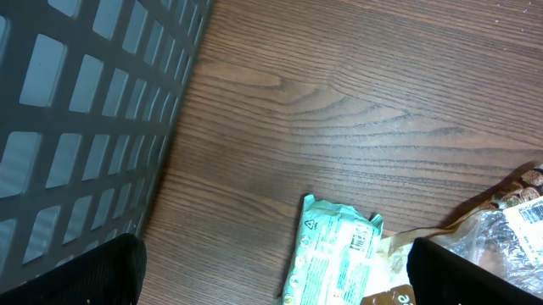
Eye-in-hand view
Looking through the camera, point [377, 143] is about 10.9 inches away.
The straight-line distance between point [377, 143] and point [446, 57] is 4.3 inches.
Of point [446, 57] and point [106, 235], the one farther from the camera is point [446, 57].
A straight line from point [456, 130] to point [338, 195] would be 5.2 inches long.
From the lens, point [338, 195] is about 11.0 inches away.
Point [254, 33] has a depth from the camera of 11.1 inches.
